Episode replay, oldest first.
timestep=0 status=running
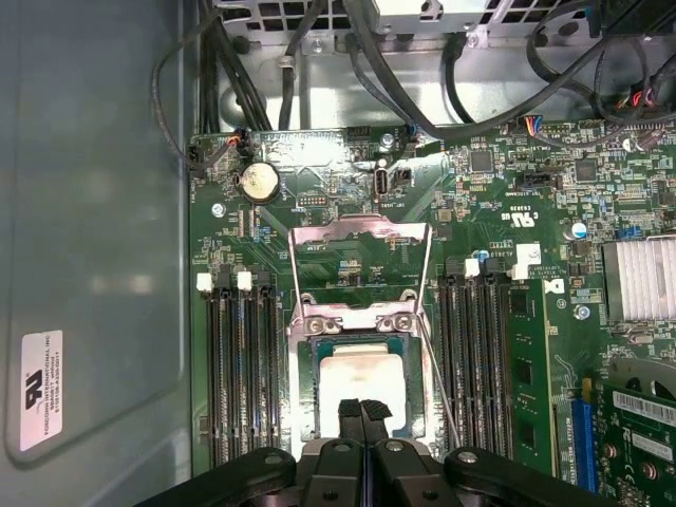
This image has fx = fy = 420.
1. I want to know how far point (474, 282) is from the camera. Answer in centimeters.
22.1 centimeters
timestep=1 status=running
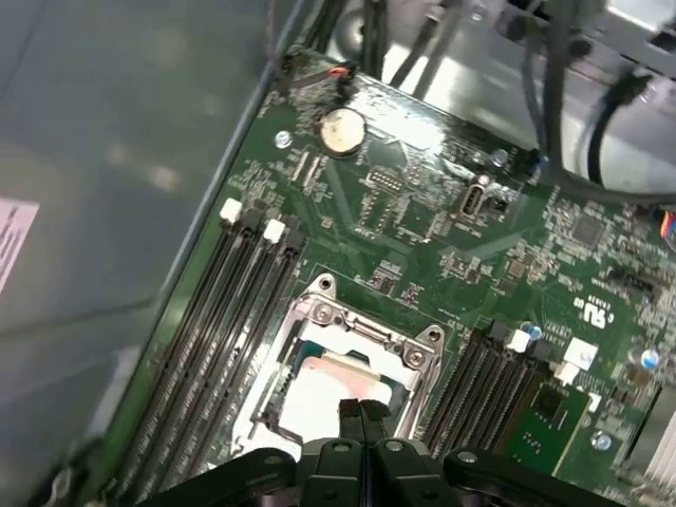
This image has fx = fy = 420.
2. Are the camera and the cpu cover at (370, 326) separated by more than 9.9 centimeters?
yes
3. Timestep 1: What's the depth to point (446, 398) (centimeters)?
19.2 centimeters
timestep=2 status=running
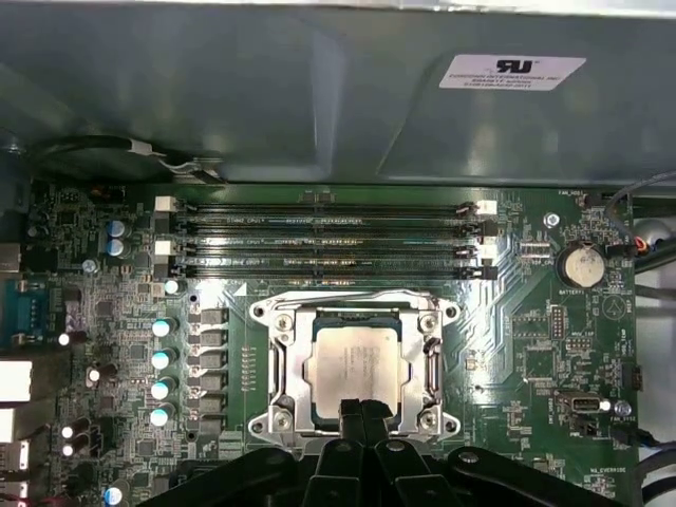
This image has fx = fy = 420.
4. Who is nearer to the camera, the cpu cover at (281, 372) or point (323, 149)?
point (323, 149)
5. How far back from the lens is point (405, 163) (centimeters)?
17.9 centimeters
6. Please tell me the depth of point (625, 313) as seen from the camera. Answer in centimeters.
21.1 centimeters
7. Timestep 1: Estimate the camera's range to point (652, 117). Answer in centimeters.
20.7 centimeters
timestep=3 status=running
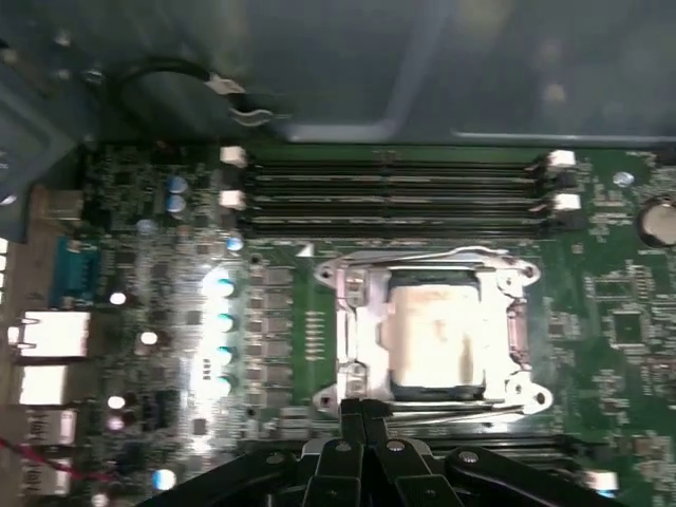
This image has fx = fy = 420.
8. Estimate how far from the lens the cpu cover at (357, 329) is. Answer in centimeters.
18.3 centimeters
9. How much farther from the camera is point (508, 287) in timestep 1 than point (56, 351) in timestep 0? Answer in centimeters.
7.1 centimeters
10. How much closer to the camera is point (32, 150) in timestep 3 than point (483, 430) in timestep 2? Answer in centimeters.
7.1 centimeters
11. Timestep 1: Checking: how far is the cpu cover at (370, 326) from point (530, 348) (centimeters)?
7.0 centimeters
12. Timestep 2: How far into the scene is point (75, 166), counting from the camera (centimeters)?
17.7 centimeters
